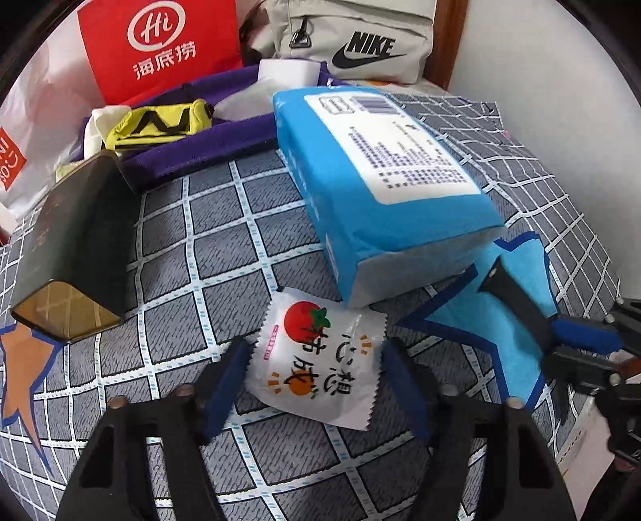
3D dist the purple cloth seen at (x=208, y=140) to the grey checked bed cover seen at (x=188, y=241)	3 inches
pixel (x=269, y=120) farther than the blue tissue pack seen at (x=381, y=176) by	3 inches
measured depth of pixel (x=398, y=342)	4 inches
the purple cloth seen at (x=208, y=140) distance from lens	6 inches
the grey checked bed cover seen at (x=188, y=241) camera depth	6 inches
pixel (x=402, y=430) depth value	4 inches
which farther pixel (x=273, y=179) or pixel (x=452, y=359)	pixel (x=273, y=179)
